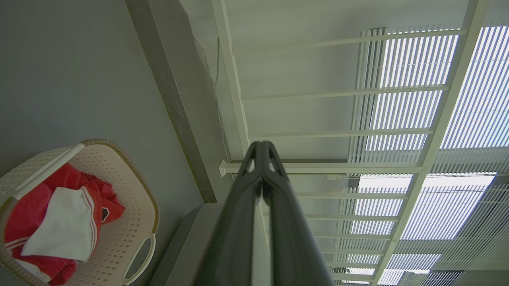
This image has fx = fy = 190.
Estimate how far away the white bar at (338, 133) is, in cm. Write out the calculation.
Physical span ≈ 78.4 cm
Edges: (249, 137), (432, 130)
Span in the image = √((432 − 249)² + (137 − 130)²) = 183 px
Depth = focal length × physical span / span in the image = 190 × 78.4 / 183 = 81.4 cm
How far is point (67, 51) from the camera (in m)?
0.41
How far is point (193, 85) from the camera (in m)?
0.82
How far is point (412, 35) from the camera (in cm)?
69.1
